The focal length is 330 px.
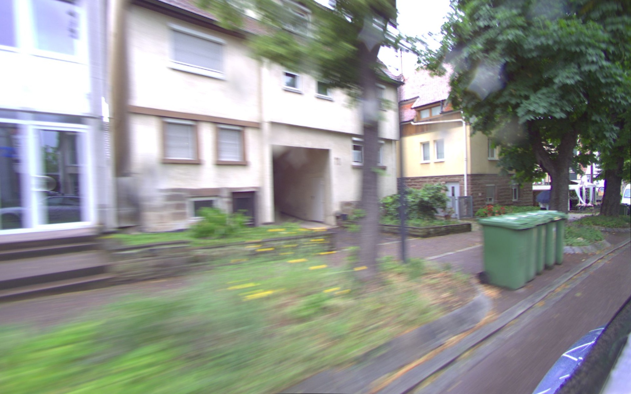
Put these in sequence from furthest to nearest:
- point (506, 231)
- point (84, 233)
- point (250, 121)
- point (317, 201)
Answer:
point (317, 201), point (250, 121), point (84, 233), point (506, 231)

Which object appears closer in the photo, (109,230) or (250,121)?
(109,230)

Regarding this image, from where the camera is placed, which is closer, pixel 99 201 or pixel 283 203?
pixel 99 201

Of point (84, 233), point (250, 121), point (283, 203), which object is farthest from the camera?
point (283, 203)

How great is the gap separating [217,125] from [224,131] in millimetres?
393

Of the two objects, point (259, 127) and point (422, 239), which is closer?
point (422, 239)

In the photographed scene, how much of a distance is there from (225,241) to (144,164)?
3702mm

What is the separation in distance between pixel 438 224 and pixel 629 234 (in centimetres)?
733

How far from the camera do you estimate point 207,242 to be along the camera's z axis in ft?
20.9

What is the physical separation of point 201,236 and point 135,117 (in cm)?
370

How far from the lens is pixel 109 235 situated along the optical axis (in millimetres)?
6591

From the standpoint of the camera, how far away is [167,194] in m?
9.02

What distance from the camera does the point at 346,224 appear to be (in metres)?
13.1

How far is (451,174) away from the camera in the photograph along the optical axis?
65.9 feet

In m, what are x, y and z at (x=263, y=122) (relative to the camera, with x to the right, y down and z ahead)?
(-1.60, -2.30, 10.99)

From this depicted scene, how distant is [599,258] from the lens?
23.4ft

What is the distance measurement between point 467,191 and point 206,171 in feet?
50.4

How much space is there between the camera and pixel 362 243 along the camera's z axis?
9429 mm

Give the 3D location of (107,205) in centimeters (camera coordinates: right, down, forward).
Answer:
(-488, 28, 781)

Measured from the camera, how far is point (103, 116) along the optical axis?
7650mm

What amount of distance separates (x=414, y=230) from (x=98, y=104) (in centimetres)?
966

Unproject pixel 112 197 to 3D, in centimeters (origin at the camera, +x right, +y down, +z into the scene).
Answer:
(-480, 9, 789)

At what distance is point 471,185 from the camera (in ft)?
62.3
